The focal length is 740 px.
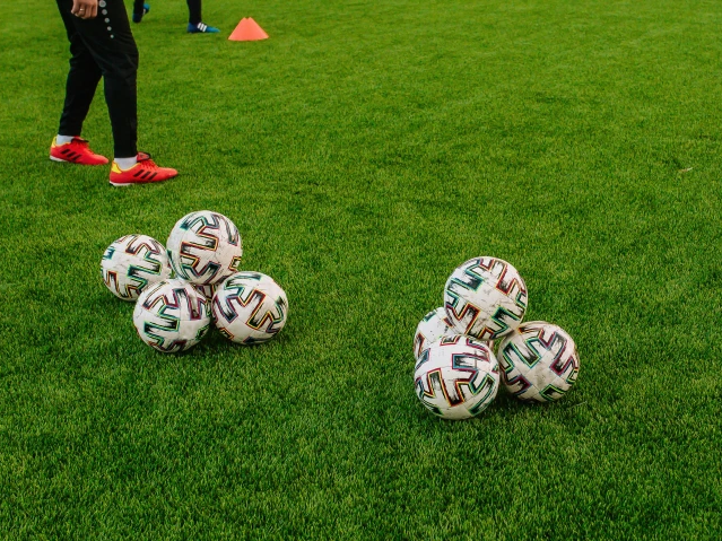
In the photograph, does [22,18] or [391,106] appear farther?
[22,18]

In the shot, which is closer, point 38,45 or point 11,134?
point 11,134

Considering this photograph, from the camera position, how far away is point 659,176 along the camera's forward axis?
4568mm

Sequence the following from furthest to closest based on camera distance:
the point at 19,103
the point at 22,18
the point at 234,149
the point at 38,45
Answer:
the point at 22,18, the point at 38,45, the point at 19,103, the point at 234,149

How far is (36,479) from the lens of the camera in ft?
7.21

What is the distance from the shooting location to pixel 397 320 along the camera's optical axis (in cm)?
310

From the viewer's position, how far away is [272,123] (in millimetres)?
5854

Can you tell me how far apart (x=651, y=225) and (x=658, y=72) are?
354 cm

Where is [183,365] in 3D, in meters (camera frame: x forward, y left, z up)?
(2.78, 0.67, -0.36)

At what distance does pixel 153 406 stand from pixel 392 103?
4.33 m

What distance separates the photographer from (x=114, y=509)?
208 centimetres

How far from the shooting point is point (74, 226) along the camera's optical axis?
13.4 ft

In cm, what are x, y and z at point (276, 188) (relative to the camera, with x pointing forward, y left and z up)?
(459, 52, 51)

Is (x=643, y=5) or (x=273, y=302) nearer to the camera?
(x=273, y=302)

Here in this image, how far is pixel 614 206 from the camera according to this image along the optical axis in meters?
4.16

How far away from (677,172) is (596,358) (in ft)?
7.63

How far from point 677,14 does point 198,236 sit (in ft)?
27.7

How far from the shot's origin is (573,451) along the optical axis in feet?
7.52

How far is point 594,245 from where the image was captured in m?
3.72

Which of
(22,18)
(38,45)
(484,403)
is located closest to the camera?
(484,403)

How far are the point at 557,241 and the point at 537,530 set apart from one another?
6.68 feet

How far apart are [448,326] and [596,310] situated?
84cm

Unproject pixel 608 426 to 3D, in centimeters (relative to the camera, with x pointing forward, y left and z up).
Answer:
(241, -79, -50)
